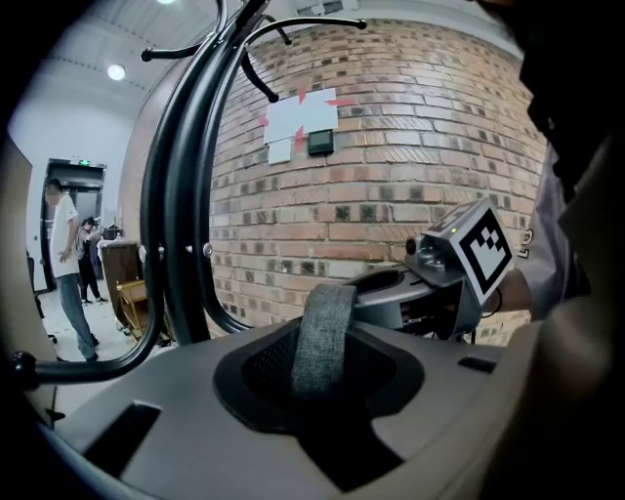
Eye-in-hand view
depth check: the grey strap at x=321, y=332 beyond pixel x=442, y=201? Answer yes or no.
No
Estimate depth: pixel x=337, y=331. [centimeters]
8.5 centimeters
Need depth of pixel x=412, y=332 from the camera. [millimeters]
104 millimeters
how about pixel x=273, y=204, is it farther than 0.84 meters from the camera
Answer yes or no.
No
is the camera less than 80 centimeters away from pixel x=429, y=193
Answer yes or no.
Yes
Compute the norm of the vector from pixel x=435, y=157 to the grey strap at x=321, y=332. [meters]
0.547 meters
